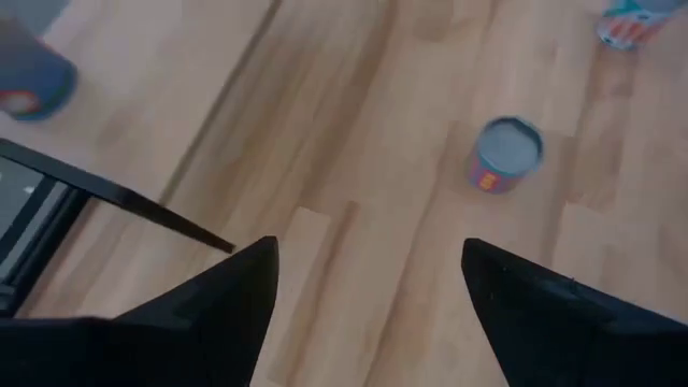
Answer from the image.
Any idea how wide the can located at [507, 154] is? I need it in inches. 2.4 inches
